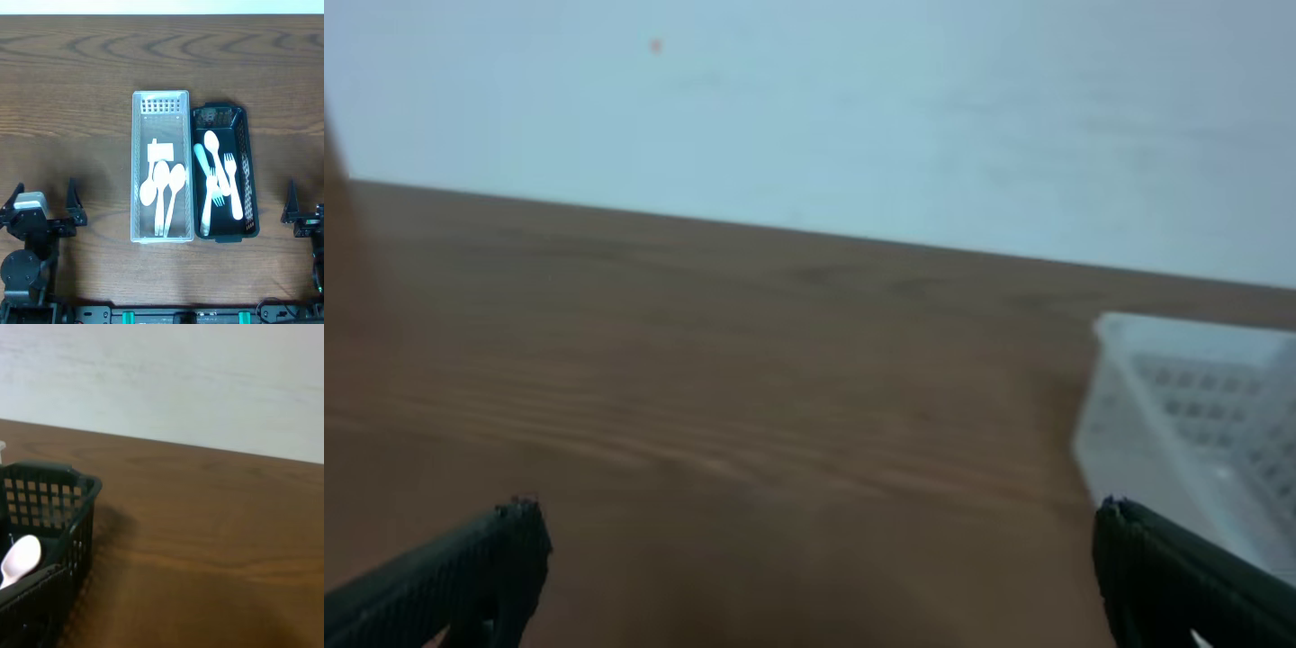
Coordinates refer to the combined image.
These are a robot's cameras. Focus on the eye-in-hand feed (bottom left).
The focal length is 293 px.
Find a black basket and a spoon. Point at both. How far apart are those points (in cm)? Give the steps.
Black basket: pixel (3, 550), depth ≈ 30.6 cm
Spoon: pixel (21, 560), depth ≈ 28.9 cm
Offset across the image ≈ 3.1 cm
Depth offset = 30.6 − 28.9 = 1.7 cm
Straight-line distance = √(offset across the image² + depth offset²) = √(3.1² + 1.7²) = 3.5 cm
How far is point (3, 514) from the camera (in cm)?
31.3
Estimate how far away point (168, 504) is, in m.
0.428
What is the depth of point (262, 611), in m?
0.291
